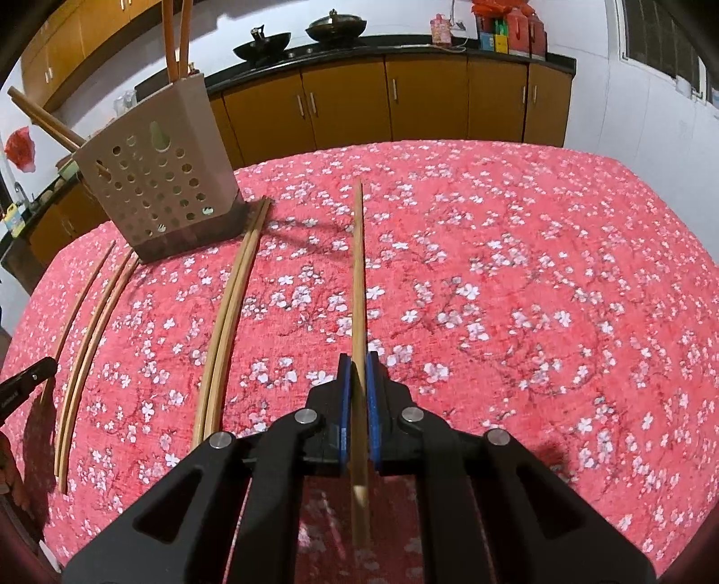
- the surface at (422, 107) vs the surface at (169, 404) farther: the surface at (422, 107)
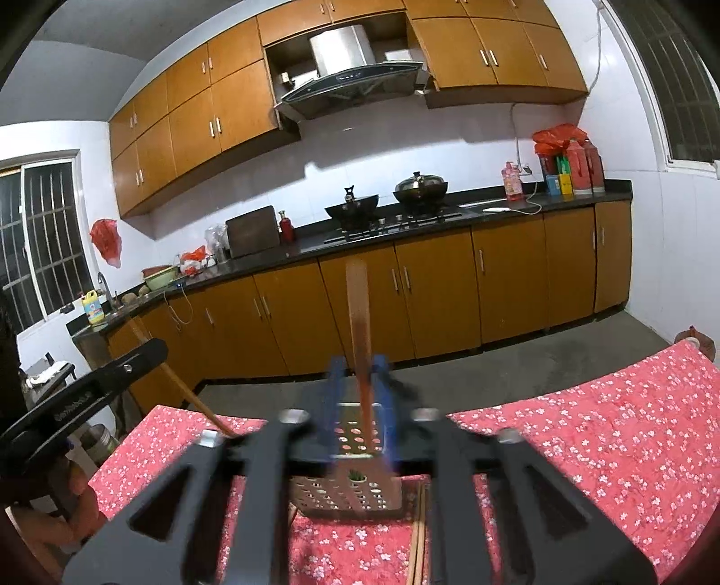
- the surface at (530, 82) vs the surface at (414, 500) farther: the surface at (530, 82)
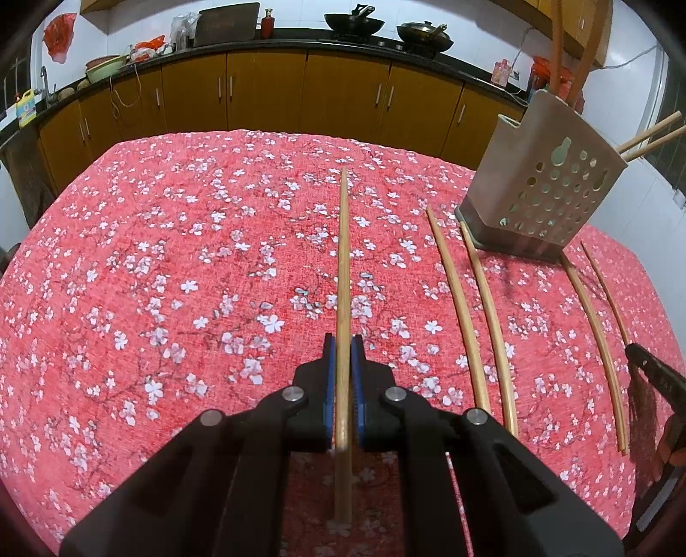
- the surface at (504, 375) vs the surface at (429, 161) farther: the surface at (429, 161)
